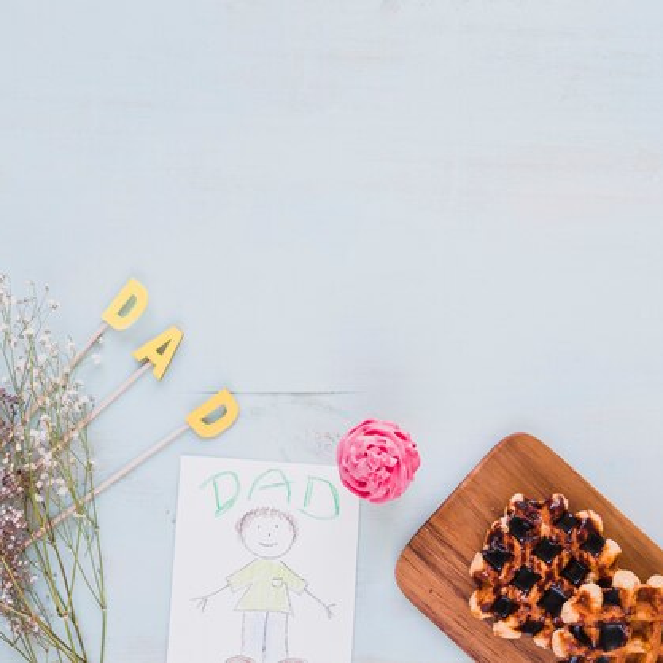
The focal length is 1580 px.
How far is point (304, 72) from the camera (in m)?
0.979
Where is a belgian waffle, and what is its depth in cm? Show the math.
Pixel: (538, 565)
Opposite edges: (488, 619), (589, 511)
Size in pixels = sqrt((589 - 488)**2 + (619 - 511)**2) = 148 px
Real size ~ 8.7 cm
Depth = focal length * real size / size in pixels = 1580 * 8.7 / 148 = 92.9 cm
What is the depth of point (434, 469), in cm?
97.3
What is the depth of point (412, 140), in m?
0.975
